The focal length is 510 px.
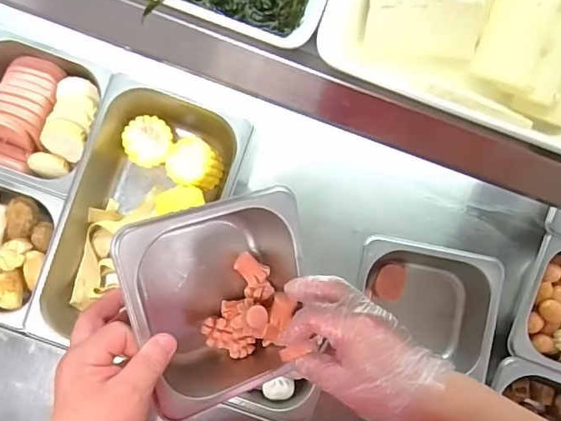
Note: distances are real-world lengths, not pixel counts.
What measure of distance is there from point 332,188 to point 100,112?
0.348m

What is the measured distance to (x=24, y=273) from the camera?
1.964 ft

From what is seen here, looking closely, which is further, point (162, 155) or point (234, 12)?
point (162, 155)

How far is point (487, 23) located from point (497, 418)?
0.278 meters

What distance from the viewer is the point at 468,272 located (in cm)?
66.1

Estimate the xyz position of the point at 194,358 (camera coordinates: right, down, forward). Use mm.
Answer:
(-82, 143, 469)

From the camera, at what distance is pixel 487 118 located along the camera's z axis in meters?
0.350

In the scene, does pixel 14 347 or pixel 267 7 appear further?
pixel 14 347

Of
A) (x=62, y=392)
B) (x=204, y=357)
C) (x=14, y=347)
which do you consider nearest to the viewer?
(x=62, y=392)

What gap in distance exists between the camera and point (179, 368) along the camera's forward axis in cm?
45.2

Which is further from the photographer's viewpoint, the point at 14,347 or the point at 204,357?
the point at 14,347

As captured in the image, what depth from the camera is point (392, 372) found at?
1.174 ft

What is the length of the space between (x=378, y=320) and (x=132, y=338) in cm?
19.1

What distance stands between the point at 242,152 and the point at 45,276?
10.71 inches

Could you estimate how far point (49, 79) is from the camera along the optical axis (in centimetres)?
65.5

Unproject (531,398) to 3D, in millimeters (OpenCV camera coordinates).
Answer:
(328, 247, 632)

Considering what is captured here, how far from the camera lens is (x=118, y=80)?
0.631 meters

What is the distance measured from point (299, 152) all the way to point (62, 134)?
0.338m

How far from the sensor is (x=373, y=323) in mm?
374

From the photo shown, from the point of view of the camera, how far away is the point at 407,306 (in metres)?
0.643

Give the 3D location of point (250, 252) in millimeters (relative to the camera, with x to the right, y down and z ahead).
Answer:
(-30, 44, 498)

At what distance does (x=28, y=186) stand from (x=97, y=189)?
7.6 cm

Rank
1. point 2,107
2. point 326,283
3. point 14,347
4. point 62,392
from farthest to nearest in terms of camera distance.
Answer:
point 2,107
point 14,347
point 326,283
point 62,392
